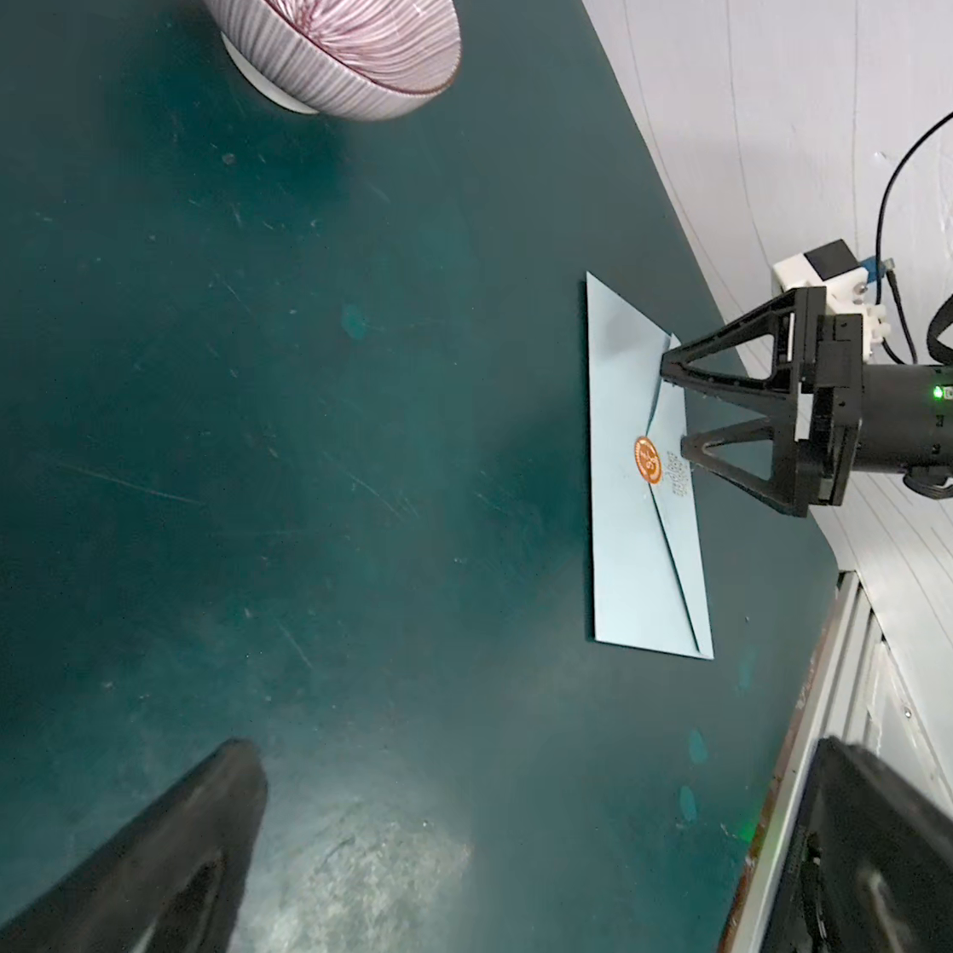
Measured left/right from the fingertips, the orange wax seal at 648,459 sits 6.7 cm right.
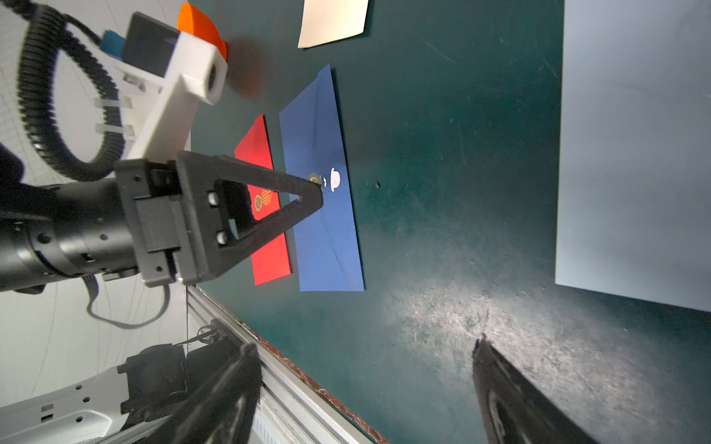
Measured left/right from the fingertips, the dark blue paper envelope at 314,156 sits 5.5 cm left.
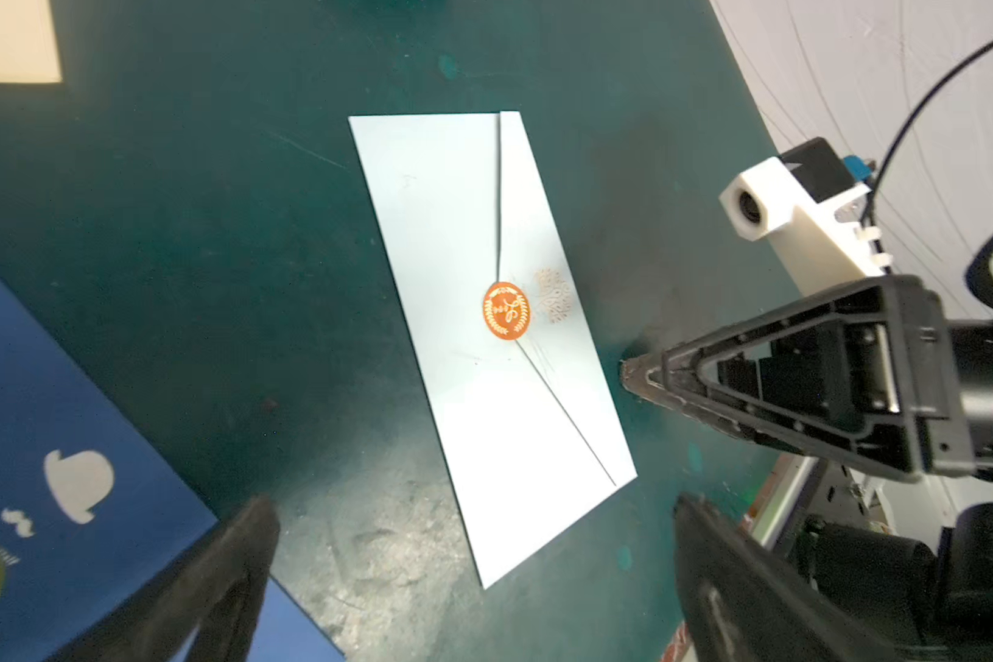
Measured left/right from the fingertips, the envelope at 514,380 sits 1.9 cm right.
